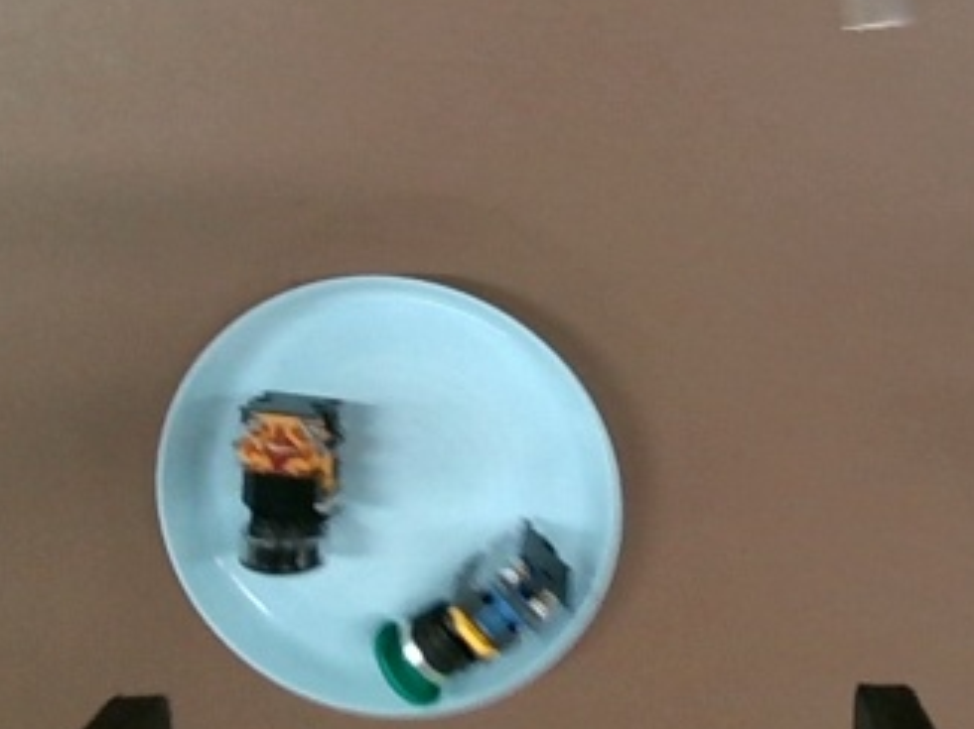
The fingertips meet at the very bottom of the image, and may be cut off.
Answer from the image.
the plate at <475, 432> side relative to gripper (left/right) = Left.
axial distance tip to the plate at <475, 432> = 304 mm.
